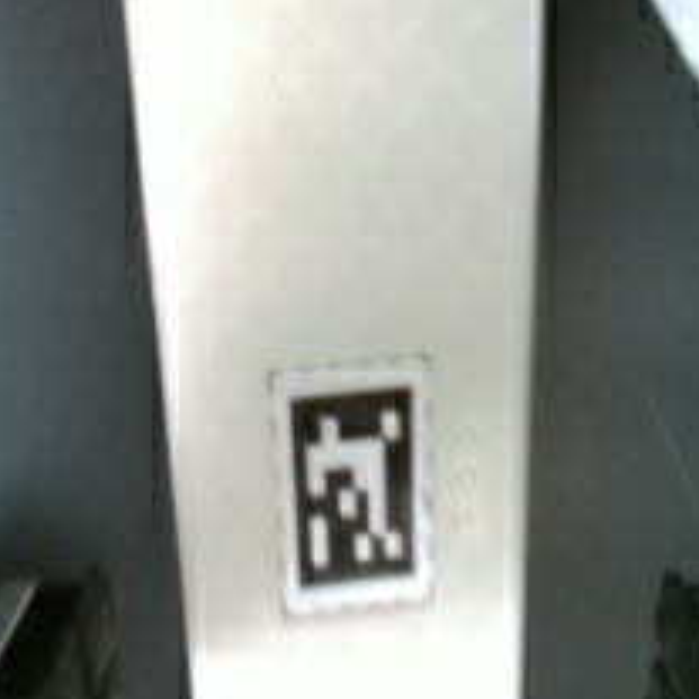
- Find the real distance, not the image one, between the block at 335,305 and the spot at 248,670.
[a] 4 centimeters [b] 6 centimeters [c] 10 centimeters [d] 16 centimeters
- [a]
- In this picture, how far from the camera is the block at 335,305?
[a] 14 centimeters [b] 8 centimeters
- [b]
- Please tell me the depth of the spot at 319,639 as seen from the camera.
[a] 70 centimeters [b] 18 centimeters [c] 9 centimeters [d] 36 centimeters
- [c]
